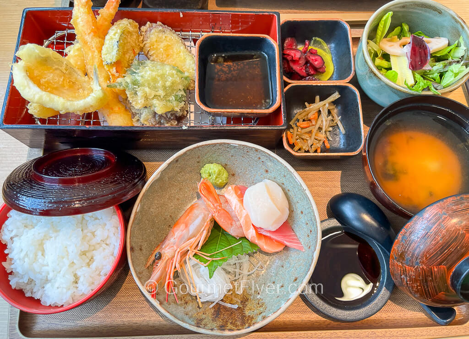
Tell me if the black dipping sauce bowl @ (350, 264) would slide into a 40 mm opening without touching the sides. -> No.
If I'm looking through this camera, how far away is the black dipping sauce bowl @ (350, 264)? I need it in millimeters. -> 342 mm.
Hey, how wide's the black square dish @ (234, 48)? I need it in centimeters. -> 8.1 cm.
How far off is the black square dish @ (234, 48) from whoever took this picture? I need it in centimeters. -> 37.6 cm.
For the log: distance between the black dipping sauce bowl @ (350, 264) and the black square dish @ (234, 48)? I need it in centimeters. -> 23.8 cm.
